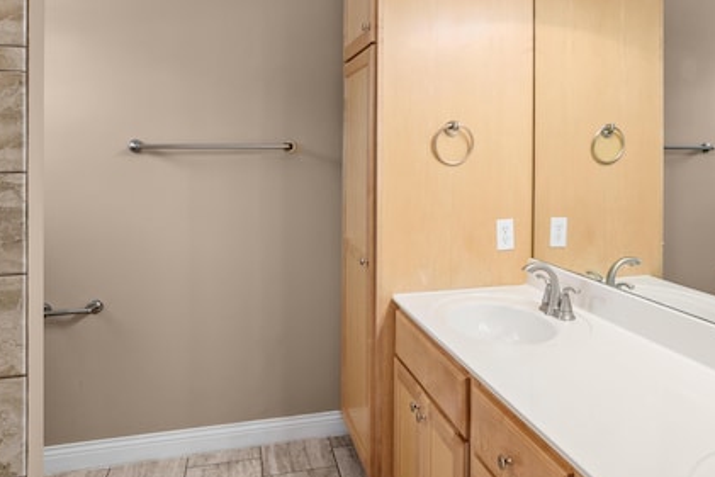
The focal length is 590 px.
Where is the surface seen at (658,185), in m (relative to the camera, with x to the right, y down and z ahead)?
(0.87, -0.15, 1.64)

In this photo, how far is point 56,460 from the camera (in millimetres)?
2629

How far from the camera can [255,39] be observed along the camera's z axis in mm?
2614

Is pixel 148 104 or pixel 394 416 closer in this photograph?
pixel 394 416

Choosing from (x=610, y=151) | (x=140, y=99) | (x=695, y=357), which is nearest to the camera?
(x=695, y=357)

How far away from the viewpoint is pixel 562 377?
4.33 ft

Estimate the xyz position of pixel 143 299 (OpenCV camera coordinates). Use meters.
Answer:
(-0.90, 0.26, 2.64)

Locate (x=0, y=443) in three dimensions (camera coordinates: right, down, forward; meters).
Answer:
(-0.73, 0.42, 1.32)

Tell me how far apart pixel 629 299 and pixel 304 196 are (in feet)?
4.95

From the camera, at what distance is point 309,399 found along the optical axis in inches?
111

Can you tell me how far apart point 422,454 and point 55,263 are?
5.60 feet

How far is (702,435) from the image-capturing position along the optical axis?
1.02 meters

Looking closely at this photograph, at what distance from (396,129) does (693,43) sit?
977 mm

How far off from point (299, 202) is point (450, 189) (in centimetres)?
83

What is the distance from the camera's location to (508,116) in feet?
7.09

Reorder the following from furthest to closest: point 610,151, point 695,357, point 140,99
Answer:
point 140,99
point 610,151
point 695,357

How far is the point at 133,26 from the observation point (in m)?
2.51

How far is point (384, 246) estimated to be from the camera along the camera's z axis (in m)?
2.12

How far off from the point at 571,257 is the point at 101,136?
6.35ft

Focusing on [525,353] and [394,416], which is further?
[394,416]

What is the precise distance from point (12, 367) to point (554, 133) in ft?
5.75

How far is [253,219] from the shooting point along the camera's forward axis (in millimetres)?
2691

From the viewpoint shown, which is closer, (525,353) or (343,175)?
(525,353)
